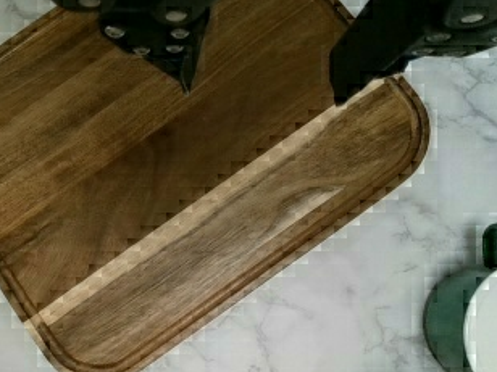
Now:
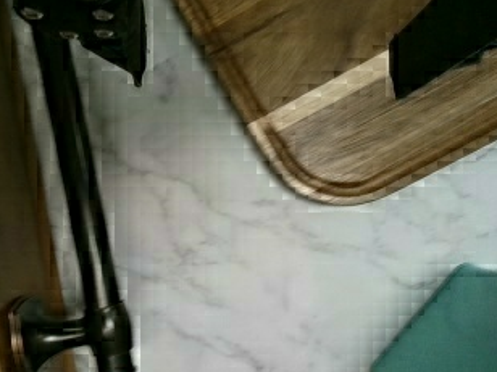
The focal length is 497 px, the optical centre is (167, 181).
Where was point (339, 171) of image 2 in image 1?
[98, 355]
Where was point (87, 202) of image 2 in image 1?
out of view
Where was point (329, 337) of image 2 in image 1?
out of view
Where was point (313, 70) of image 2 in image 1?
[72, 270]
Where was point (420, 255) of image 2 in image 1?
out of view
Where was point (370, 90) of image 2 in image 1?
[118, 283]
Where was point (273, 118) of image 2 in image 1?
[45, 313]
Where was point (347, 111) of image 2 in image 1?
[102, 303]
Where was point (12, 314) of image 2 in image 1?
out of view
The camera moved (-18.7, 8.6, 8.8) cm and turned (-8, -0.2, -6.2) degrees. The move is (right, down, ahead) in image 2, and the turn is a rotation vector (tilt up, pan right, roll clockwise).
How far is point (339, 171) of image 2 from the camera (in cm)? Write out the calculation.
Same point in image 1: (98, 355)
Lens distortion: small
Without the rotation = (98, 355) rotated by (8, 0.2, 6.2) degrees = (88, 272)
Parallax in x = 88 - 339 = -251 px
Pixels from centre = 88 - 167 = -79 px
Depth = (focal length × move right - pixels from centre × move ahead) / parallax = (497 × (-18.7) - (-79) × 8.8) / (-251) = (-9293.9 - (-695.2)) / (-251) = -8598.7 / (-251) = 34.3 cm
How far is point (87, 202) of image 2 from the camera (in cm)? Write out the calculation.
Same point in image 1: out of view, so can't triangulate
Depth ≈ 29.2 cm
